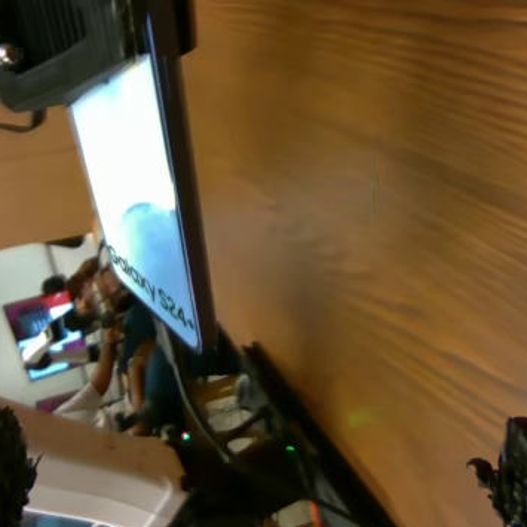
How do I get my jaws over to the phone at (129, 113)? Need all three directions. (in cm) 3.9 left; 5.4 up; 6.3 forward
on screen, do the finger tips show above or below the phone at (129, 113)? below
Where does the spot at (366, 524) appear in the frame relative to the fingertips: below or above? below
